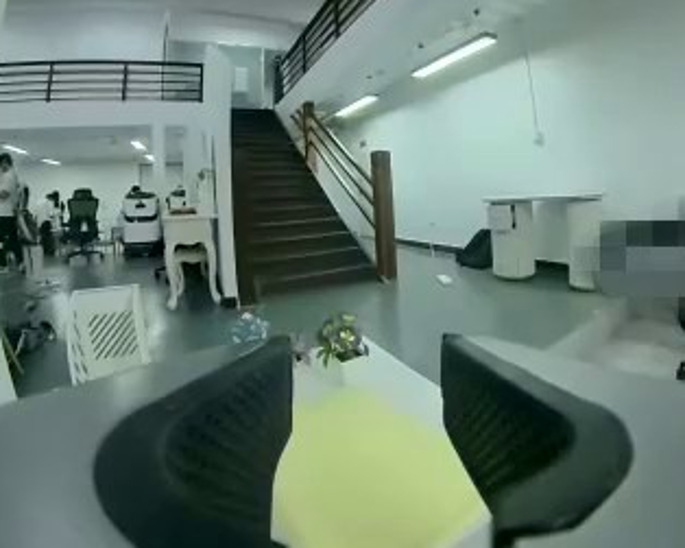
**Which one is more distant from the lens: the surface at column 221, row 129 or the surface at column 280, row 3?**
The surface at column 280, row 3.

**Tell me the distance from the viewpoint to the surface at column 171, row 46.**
Approx. 5.49 m.

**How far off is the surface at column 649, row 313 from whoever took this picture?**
Approx. 2.15 m.

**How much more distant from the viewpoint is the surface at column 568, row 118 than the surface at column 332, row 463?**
Approx. 1.88 m.

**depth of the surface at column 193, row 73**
Approx. 5.46 m.

